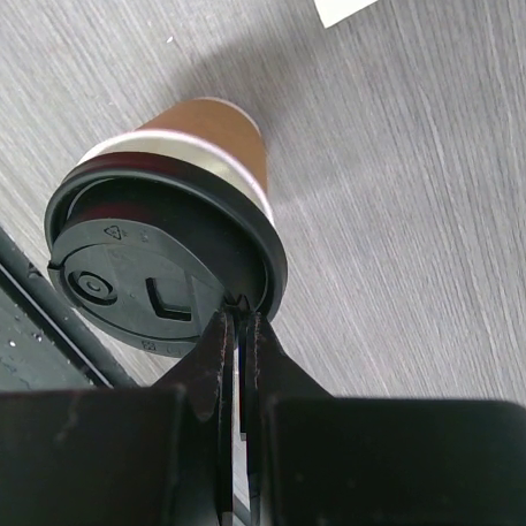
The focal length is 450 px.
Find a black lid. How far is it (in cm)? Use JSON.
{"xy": [157, 243], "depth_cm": 13.8}
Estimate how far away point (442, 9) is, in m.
0.206
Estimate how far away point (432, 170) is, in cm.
25.2
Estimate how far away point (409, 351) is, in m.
0.337
